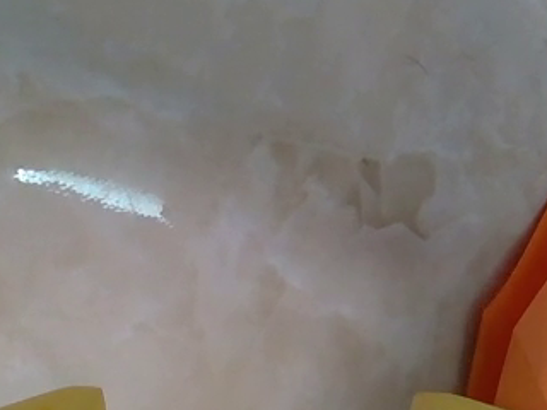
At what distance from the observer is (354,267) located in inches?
8.35

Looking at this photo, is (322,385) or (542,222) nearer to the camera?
(322,385)

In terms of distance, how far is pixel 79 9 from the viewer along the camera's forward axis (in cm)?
13.8

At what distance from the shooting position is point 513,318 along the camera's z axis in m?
0.271

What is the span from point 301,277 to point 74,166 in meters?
0.079

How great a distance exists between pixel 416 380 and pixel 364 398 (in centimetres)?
2.7

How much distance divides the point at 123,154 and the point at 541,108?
0.184 meters

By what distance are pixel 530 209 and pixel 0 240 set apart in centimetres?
21.4

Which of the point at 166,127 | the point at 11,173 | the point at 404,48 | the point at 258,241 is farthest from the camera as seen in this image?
the point at 404,48

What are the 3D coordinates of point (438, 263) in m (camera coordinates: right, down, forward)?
(0.058, 0.021, 0.242)

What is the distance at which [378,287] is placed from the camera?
0.729 ft

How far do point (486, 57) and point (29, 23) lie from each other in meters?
0.163

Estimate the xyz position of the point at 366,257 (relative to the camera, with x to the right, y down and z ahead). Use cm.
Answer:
(2.9, 1.6, 21.5)

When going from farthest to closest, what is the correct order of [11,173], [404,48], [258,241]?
[404,48]
[258,241]
[11,173]

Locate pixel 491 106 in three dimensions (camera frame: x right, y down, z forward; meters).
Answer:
(0.079, -0.036, 0.246)

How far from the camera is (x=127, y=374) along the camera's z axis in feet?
0.541

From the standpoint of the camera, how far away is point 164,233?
16.3 cm

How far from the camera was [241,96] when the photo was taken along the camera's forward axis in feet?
0.560

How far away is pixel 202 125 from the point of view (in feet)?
0.540

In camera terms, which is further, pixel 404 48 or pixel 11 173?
pixel 404 48

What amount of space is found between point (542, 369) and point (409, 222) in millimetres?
110

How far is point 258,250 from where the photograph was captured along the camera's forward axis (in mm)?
185
